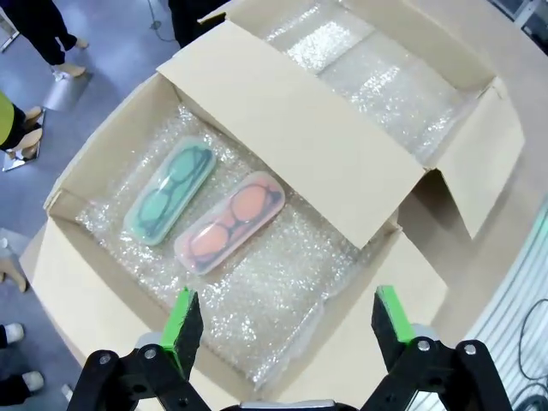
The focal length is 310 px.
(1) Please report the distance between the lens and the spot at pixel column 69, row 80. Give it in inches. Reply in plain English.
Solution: The spot at pixel column 69, row 80 is at a depth of 62 inches.
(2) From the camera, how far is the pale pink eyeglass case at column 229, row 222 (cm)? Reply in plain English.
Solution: The camera sees the pale pink eyeglass case at column 229, row 222 at a depth of 43 centimetres.
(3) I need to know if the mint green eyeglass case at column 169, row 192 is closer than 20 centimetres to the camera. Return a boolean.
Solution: False
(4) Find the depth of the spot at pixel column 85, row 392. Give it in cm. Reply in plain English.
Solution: The spot at pixel column 85, row 392 sits 7 centimetres from the camera.
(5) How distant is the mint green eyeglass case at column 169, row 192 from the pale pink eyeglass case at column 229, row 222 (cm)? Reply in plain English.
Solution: The segment joining the pale pink eyeglass case at column 229, row 222 and the mint green eyeglass case at column 169, row 192 has a length of 9 centimetres.
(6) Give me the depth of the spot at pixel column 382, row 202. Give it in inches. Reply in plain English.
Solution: The distance from the camera to the spot at pixel column 382, row 202 is 13 inches.
